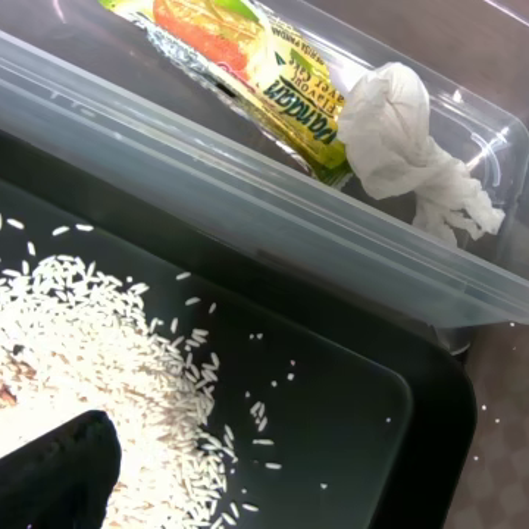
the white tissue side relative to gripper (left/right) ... Right
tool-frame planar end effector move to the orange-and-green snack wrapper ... Left 36 millimetres, then up 54 millimetres
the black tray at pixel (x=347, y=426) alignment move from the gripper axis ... Right 6 millimetres, then down 85 millimetres
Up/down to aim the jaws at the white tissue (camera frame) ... Up
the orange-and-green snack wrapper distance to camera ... 230 millimetres
